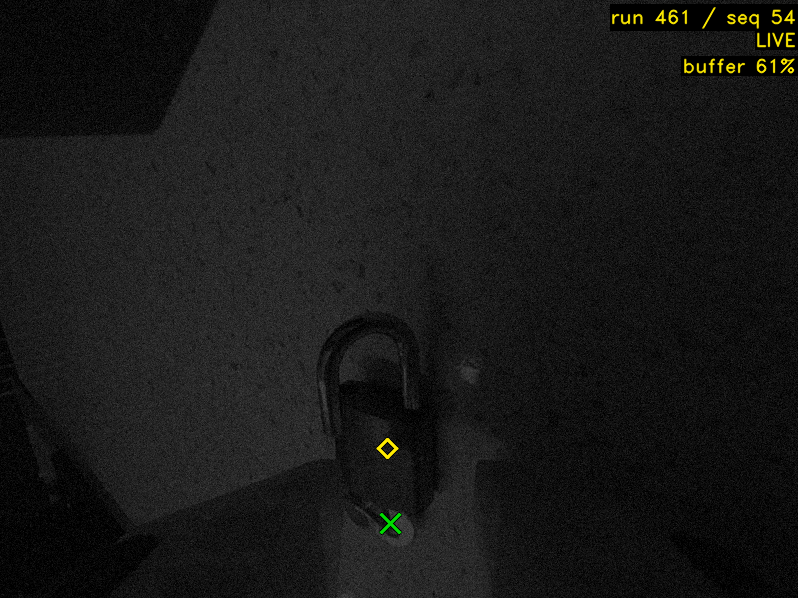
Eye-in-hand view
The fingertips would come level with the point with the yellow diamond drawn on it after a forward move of 0.011m.
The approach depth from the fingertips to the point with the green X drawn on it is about 0.014m.
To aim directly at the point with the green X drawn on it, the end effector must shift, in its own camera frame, down.
